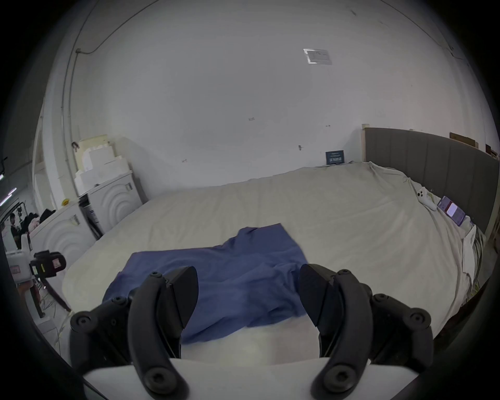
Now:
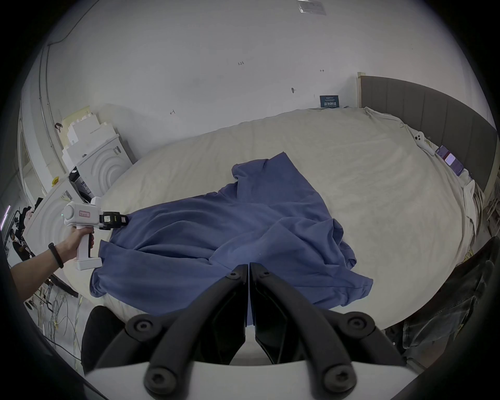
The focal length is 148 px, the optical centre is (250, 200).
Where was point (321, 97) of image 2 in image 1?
[327, 153]
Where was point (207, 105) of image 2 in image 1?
[218, 158]
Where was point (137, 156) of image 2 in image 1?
[148, 196]
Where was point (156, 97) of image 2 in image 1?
[170, 142]
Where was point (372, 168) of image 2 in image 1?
[370, 244]
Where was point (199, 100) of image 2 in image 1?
[211, 153]
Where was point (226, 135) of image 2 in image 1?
[234, 195]
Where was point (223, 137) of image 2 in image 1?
[231, 197]
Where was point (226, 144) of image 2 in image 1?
[233, 207]
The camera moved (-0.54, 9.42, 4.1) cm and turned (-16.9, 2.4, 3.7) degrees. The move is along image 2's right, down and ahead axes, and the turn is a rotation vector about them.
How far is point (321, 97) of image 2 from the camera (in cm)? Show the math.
In image 1: (327, 153)
Lens distortion: too large to triangulate
Estimated depth ≈ 91.7 cm
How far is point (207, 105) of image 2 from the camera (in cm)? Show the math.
In image 1: (218, 158)
Lens distortion: too large to triangulate
Estimated depth ≈ 97.9 cm
